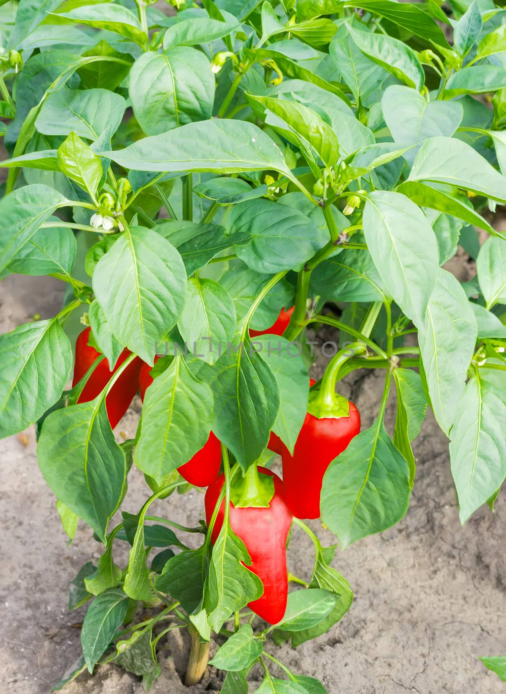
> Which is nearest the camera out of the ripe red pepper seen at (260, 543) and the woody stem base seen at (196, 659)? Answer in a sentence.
Of the ripe red pepper seen at (260, 543) and the woody stem base seen at (196, 659), the one in front from the camera's view is the ripe red pepper.
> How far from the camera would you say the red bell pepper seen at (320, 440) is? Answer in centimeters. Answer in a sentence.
The red bell pepper seen at (320, 440) appears at a camera distance of 70.8 centimeters.
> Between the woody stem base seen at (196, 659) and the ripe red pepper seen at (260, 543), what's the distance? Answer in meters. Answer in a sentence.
Taking depth into account, the woody stem base seen at (196, 659) and the ripe red pepper seen at (260, 543) are 0.179 meters apart.
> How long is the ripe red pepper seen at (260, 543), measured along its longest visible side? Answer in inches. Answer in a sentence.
Tip to tip, the ripe red pepper seen at (260, 543) measures about 4.4 inches.
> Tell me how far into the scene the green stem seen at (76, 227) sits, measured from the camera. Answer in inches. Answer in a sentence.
From where the picture was taken, the green stem seen at (76, 227) is about 23.8 inches away.
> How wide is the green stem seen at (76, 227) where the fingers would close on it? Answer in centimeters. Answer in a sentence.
The green stem seen at (76, 227) has a width of 0.3 centimeters.
